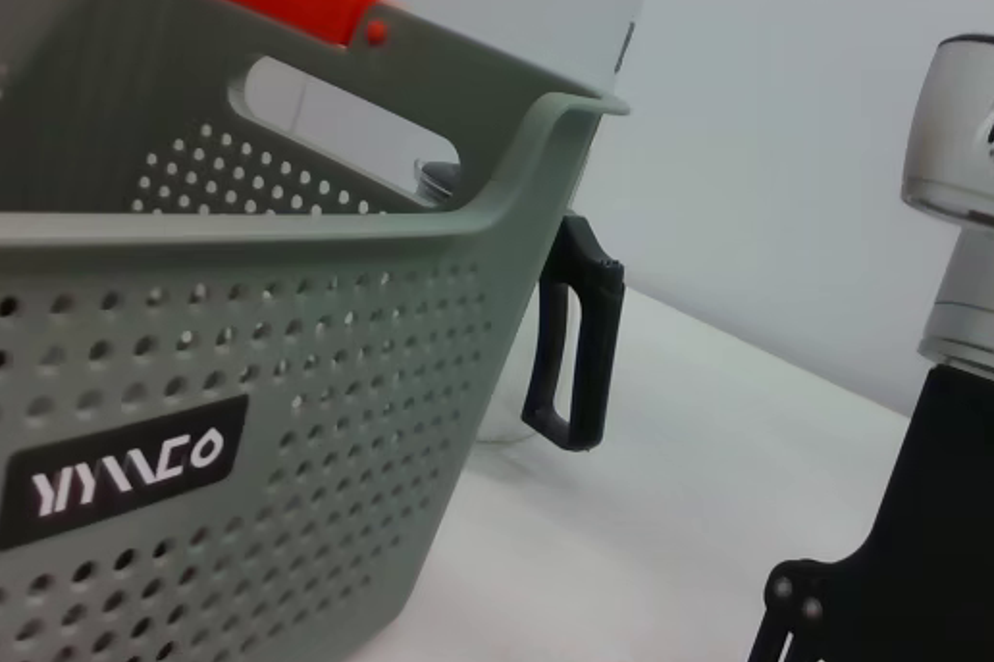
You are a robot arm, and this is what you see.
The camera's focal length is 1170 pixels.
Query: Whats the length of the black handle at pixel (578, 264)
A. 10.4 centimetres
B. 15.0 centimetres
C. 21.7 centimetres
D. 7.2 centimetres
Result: A
